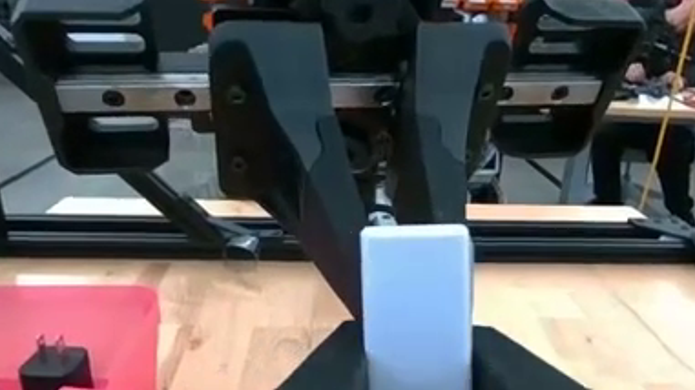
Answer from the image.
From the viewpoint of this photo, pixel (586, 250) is 59.1 cm away.
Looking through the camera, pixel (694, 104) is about 210.1 cm away.
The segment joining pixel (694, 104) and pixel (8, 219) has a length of 220.2 cm.
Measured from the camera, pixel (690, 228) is 62.2 cm away.
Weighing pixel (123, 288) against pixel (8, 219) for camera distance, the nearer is pixel (123, 288).
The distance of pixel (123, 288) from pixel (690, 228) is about 56.7 cm.
